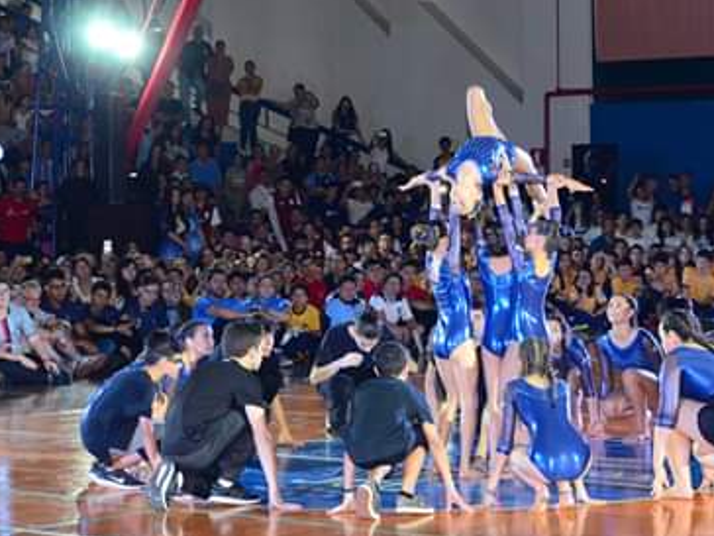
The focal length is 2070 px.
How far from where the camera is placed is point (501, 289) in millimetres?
11530

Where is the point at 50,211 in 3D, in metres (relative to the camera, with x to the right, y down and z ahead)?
(-3.42, -0.64, 23.39)

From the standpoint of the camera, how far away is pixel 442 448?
33.6 ft

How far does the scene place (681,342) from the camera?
10.6m

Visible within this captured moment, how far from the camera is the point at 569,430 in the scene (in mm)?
10378

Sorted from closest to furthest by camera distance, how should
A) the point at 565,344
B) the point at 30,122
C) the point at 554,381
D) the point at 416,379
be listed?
the point at 554,381 → the point at 565,344 → the point at 416,379 → the point at 30,122

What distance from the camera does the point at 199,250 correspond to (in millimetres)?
23623

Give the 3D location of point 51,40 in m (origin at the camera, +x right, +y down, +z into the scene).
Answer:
(-3.37, -2.52, 23.12)

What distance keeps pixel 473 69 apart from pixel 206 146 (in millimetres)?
4314

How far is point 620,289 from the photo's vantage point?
2115 cm

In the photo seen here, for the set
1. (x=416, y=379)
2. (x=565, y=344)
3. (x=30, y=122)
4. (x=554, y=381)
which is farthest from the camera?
(x=30, y=122)

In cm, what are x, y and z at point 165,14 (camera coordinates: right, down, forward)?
(-288, -382, 3138)

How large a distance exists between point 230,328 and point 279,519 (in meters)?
1.04

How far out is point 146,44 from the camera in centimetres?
2522

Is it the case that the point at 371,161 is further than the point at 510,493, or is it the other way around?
the point at 371,161

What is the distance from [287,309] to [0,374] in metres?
2.62

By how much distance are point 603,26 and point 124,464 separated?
1794 centimetres

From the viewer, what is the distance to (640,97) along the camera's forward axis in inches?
1105

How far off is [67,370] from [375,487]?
325 inches

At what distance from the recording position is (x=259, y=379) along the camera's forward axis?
11.2 meters

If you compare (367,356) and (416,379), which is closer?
(367,356)

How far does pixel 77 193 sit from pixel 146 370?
1085 centimetres

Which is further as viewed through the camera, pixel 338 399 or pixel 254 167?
pixel 254 167
